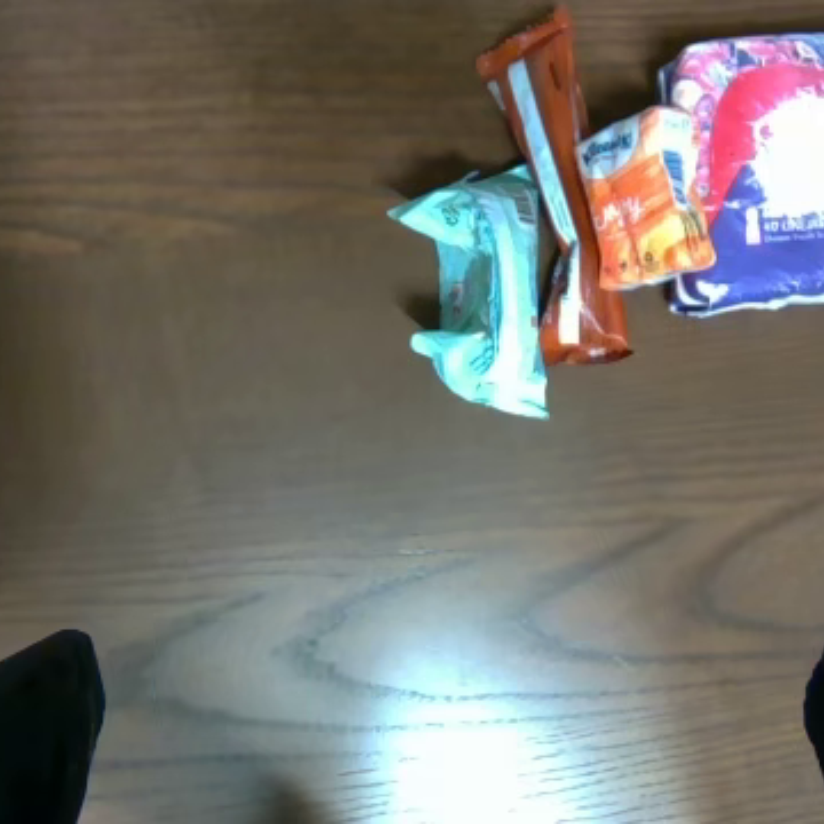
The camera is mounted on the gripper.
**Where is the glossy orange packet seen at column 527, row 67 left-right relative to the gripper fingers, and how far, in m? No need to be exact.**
right by 0.04

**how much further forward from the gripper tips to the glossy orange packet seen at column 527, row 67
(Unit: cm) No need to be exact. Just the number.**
33

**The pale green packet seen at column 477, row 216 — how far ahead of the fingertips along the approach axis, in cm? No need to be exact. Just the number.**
27

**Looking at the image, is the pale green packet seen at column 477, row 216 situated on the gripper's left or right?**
right

